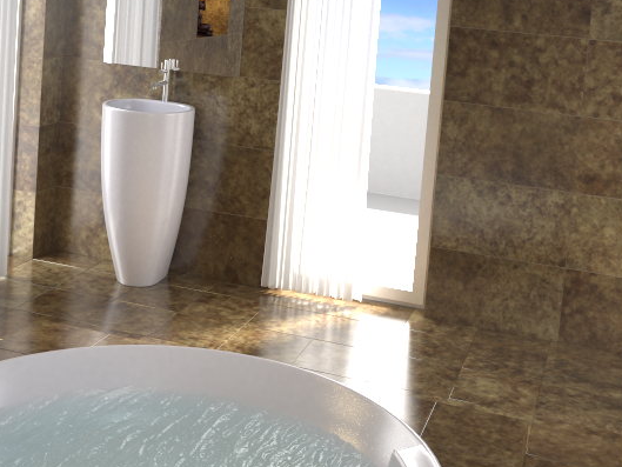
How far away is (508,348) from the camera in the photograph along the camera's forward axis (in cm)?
481

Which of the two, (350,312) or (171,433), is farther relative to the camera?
(350,312)

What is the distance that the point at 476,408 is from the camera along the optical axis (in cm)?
416

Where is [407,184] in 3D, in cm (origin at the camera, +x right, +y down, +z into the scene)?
(72, -38, 765)

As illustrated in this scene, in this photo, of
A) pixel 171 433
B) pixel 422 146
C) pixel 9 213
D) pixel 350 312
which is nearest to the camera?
pixel 171 433

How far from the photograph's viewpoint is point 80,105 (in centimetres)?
542

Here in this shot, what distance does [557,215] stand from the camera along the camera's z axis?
4.80 meters

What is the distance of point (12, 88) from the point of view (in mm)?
4929

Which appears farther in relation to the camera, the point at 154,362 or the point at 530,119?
the point at 530,119

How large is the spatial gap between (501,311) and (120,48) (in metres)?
2.34

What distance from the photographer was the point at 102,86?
17.6ft

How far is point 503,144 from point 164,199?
1.66 m

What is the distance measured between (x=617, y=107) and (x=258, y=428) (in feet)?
7.22

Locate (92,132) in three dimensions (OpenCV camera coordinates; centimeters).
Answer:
(-117, -54, 543)

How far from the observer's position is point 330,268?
5.15 metres

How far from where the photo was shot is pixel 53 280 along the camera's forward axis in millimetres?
5186

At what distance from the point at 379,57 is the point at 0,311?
16.1 meters

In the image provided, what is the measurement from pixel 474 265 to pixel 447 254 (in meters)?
0.14

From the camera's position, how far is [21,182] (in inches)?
212

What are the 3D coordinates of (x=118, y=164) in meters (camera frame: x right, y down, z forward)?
(-0.93, -0.34, 4.93)

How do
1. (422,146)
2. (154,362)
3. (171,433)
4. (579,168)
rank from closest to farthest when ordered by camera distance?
(171,433) → (154,362) → (579,168) → (422,146)

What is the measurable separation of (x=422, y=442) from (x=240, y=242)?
215 cm

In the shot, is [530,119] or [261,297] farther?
[261,297]
